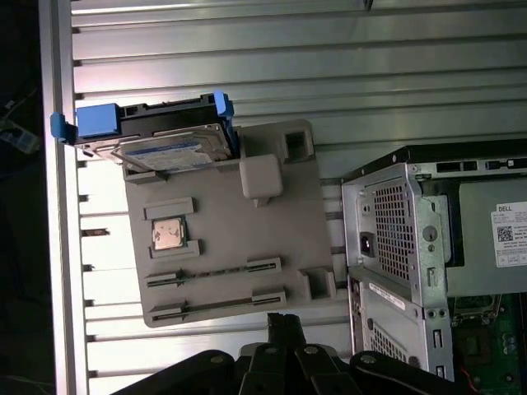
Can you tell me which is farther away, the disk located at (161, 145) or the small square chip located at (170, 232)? the small square chip
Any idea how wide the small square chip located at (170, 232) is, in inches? 1.3 inches
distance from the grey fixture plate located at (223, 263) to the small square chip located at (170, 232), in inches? 2.7 inches
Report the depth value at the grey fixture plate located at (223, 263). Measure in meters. 0.363 meters
